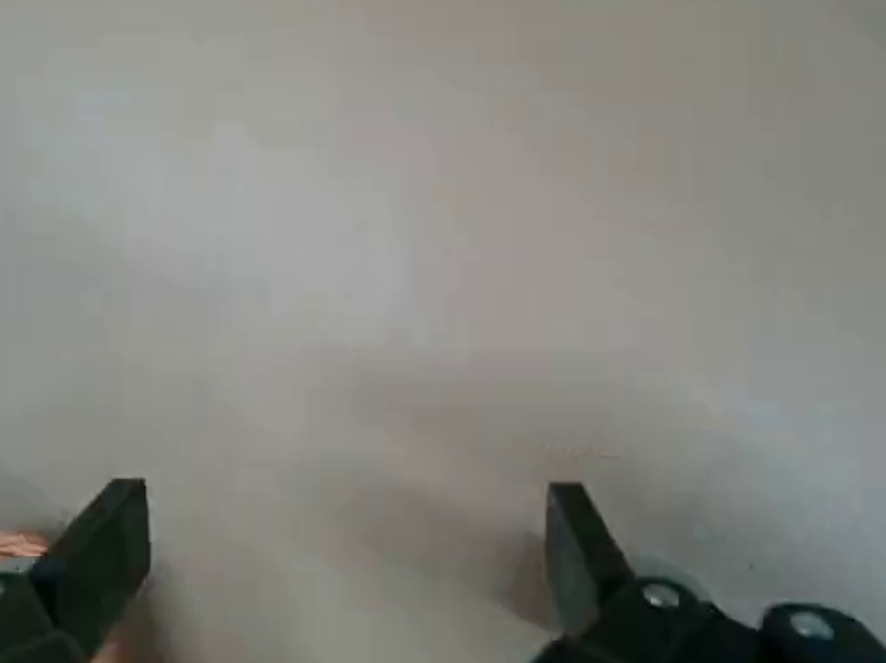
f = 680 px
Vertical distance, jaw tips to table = 7.3 inches.
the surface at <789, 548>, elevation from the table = 0.0 inches.
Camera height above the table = 13.6 inches.
